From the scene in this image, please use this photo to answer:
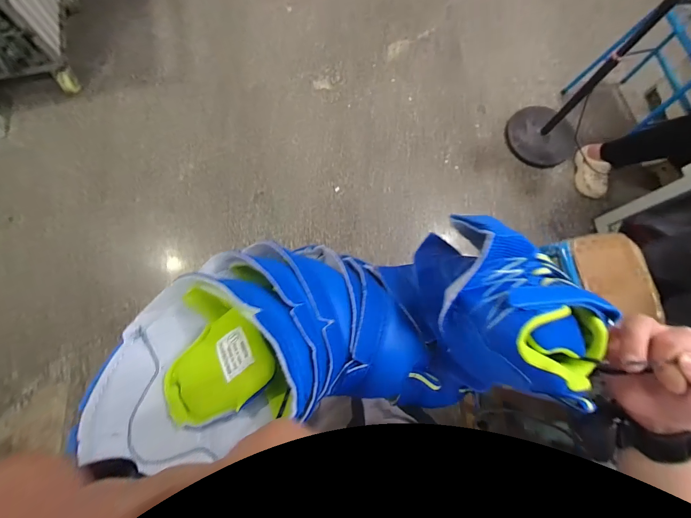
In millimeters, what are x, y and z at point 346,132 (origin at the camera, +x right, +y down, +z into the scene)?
(7, -624, 1609)

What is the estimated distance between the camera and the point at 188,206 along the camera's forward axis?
148.1 cm

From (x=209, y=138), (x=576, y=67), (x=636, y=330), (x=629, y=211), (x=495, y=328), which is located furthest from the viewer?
(x=576, y=67)

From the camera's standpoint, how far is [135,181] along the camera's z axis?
58.91 inches

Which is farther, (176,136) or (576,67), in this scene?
(576,67)

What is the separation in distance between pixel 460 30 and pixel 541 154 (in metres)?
0.84

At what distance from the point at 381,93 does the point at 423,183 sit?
549 millimetres

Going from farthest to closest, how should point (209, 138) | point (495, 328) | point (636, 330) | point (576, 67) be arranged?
point (576, 67)
point (209, 138)
point (636, 330)
point (495, 328)

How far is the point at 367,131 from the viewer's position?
1.62m

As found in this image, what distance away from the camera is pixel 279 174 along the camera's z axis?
152.3cm

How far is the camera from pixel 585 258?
3.088 feet

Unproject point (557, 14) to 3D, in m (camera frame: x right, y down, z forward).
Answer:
(1.193, -1.380, 1.835)

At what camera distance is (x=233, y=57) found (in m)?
1.68

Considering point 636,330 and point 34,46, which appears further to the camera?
point 34,46

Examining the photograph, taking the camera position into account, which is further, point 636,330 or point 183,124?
point 183,124

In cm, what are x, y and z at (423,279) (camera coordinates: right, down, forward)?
(6.4, 1.6, 26.5)

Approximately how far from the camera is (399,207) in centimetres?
151.2

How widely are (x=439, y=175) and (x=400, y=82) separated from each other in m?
0.58

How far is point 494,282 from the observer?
0.23 metres

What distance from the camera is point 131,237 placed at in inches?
56.28

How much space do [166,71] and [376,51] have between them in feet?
3.58

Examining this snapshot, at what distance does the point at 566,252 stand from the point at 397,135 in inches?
37.95

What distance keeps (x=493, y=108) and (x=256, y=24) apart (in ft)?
4.41
